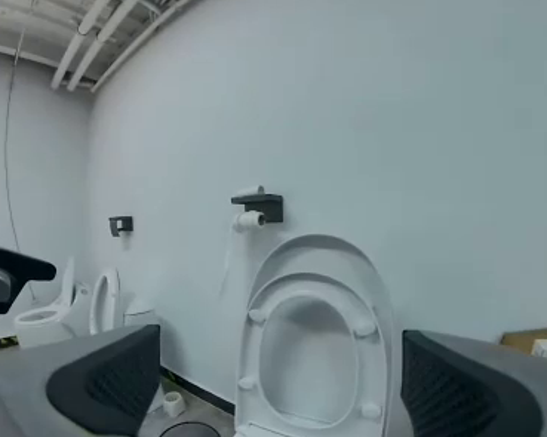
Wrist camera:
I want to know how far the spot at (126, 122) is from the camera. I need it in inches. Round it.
57in

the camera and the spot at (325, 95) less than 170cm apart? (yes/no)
Yes

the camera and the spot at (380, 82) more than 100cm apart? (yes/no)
No

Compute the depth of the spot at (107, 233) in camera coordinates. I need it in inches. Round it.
63in

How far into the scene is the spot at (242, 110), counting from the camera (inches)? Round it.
35in

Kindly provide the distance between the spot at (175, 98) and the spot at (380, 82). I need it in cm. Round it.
105cm

